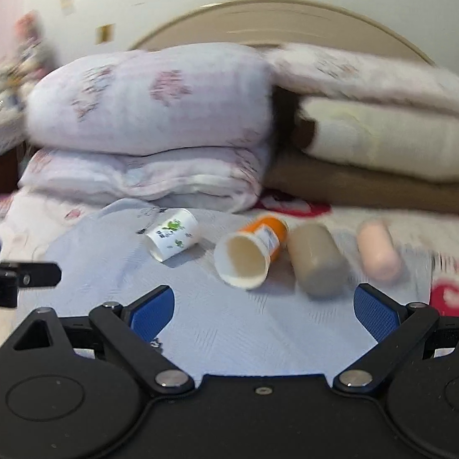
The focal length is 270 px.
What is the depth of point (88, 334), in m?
0.075
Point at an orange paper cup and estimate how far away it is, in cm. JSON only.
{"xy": [250, 249], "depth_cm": 37.6}
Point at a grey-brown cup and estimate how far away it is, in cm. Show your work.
Position in the image: (317, 260)
Edges: (293, 268), (342, 253)
Span in pixels = √((342 - 293)² + (268 - 253)²) = 51 px
Actual span ≈ 7.0 cm
Depth = focal length · actual span / span in pixels = 270 · 7.0 / 51 = 37.1 cm
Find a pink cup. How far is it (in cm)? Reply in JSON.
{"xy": [379, 249], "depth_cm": 36.7}
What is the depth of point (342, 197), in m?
0.590
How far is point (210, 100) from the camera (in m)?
0.505
